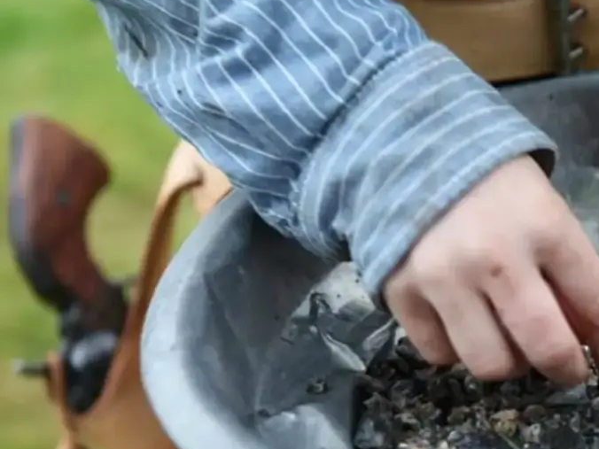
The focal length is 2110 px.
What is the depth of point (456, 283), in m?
0.683
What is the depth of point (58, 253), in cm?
112.5
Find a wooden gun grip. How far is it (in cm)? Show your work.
Location: (59, 220)
Edge pixels: (33, 117), (86, 329)
Span in pixels = √((86 - 33)² + (329 - 117)²) = 219 px
Physical span ≈ 11.6 cm
Distance = focal length · physical span / span in pixels = 2110 · 11.6 / 219 = 111.8 cm
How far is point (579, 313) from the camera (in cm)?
71.0
